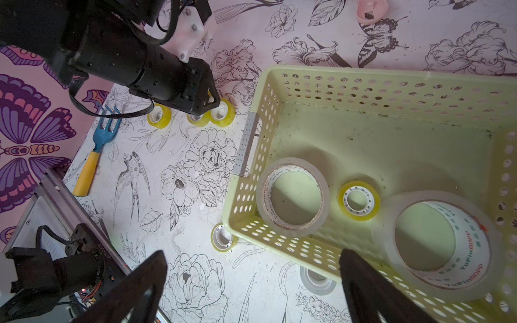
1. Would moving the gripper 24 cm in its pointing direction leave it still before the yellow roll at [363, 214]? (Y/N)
N.
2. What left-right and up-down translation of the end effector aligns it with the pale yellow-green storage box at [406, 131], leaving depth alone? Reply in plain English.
The in-plane displacement between the gripper axis and the pale yellow-green storage box amounts to 20.9 cm right and 0.7 cm up.
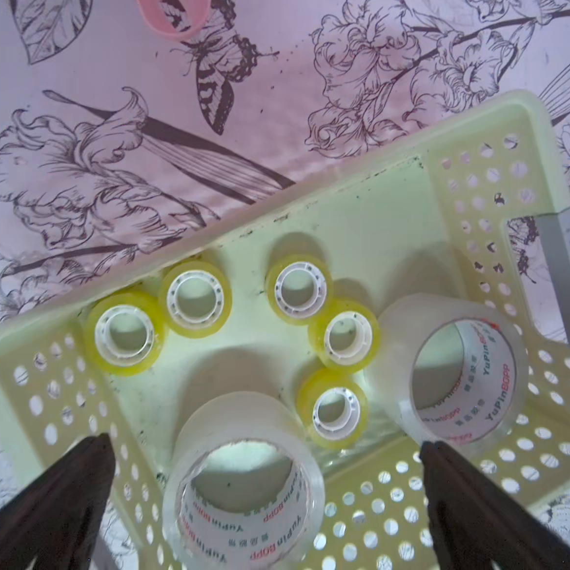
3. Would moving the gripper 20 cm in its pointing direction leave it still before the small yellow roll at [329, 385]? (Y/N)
N.
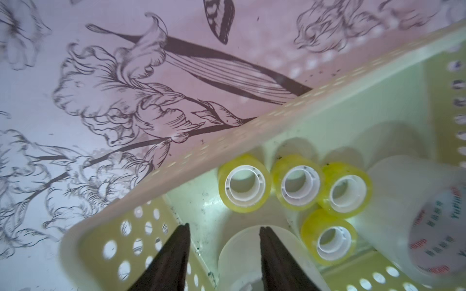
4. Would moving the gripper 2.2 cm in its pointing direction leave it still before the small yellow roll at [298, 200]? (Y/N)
Y.
